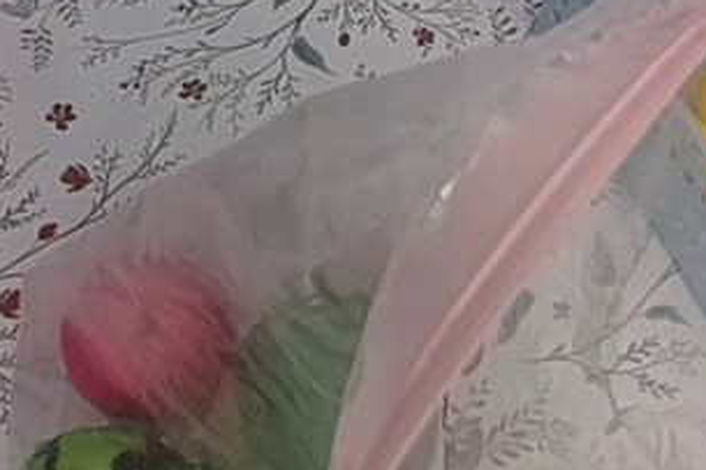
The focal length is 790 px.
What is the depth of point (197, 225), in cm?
37.0
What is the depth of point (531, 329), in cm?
37.8
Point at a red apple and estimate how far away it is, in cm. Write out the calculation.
Location: (149, 341)
Opposite edges: (61, 340), (237, 340)
Size in the image = 237 - 61 = 176 px
True size ≈ 7.2 cm
Depth = focal length × true size / size in the image = 790 × 7.2 / 176 = 32.3 cm
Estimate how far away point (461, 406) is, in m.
0.357
